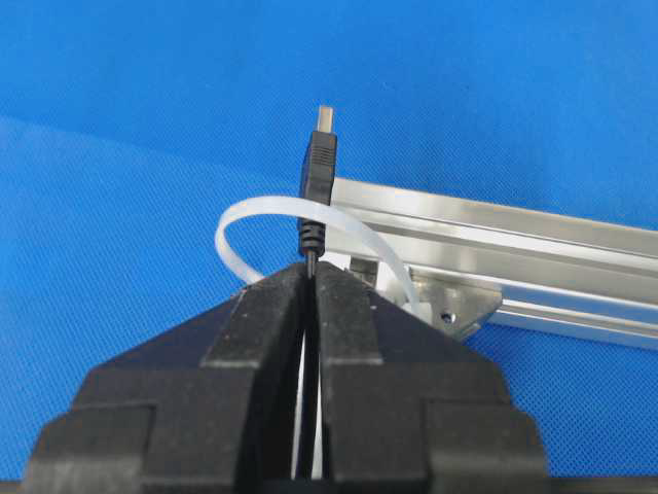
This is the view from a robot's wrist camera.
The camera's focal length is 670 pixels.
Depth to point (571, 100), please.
0.280 metres
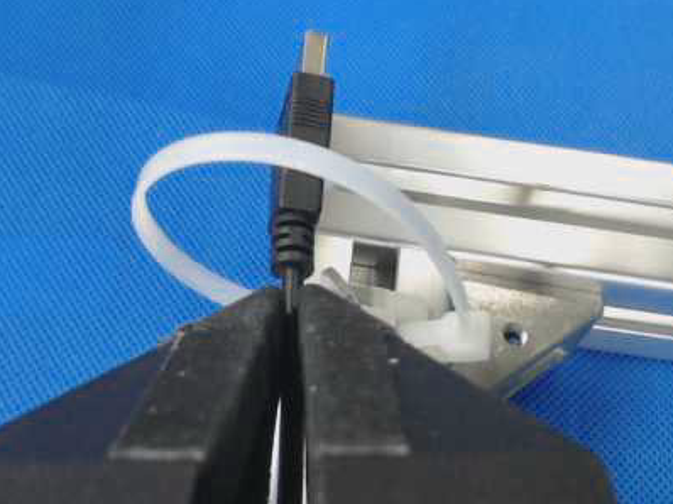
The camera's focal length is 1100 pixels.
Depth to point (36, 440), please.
0.085 metres
